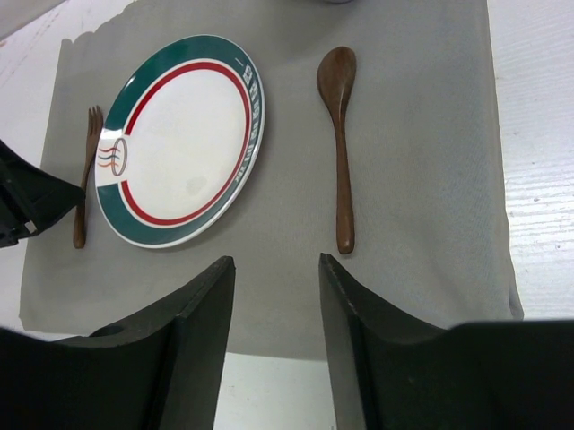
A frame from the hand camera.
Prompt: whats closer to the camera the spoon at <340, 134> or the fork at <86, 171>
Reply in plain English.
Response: The nearer to the camera, of the spoon at <340, 134> and the fork at <86, 171>, is the spoon.

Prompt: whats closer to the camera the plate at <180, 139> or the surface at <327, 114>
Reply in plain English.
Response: The nearer to the camera, of the plate at <180, 139> and the surface at <327, 114>, is the surface at <327, 114>.

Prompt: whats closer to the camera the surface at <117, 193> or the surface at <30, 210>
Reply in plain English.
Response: The nearer to the camera, of the surface at <117, 193> and the surface at <30, 210>, is the surface at <30, 210>.

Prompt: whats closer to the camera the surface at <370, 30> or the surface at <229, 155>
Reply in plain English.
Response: The nearer to the camera, of the surface at <370, 30> and the surface at <229, 155>, is the surface at <370, 30>.

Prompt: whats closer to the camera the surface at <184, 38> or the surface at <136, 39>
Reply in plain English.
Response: The nearer to the camera, of the surface at <184, 38> and the surface at <136, 39>, is the surface at <184, 38>.

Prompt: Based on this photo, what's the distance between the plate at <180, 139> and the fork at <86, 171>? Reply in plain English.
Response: The estimated distance from the fork at <86, 171> to the plate at <180, 139> is 14 centimeters.

